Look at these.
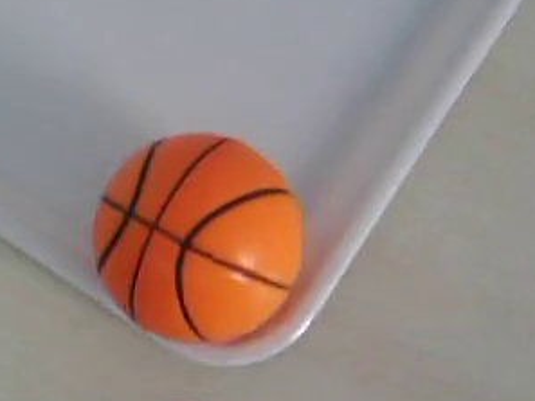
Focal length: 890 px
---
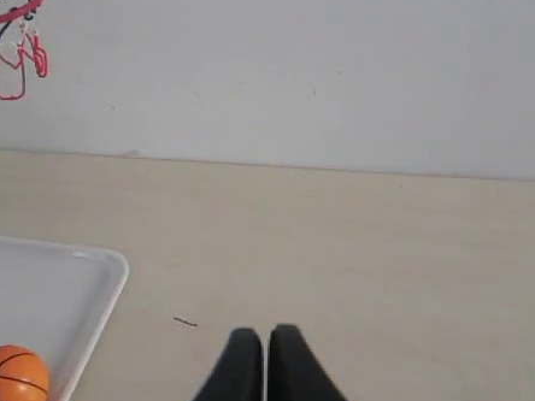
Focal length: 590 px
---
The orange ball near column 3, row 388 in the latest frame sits 40.1 centimetres from the camera.
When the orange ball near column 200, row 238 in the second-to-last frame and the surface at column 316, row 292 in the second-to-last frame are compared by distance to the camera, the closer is the orange ball near column 200, row 238 in the second-to-last frame.
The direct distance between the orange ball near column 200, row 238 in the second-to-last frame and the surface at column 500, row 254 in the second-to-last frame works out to 10.5 centimetres.
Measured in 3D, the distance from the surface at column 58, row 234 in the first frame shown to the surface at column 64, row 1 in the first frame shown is 8.4 centimetres.
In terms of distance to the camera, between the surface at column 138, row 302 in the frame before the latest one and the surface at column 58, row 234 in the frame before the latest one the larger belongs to the surface at column 58, row 234 in the frame before the latest one.
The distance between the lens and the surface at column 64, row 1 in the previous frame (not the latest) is 30.5 centimetres.
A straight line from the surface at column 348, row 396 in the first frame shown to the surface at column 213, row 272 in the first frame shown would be 7.2 centimetres long.
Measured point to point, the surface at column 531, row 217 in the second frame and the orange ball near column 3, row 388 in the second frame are 51.6 centimetres apart.
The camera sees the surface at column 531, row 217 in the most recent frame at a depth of 62.3 centimetres.
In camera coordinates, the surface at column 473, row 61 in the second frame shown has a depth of 58.2 centimetres.
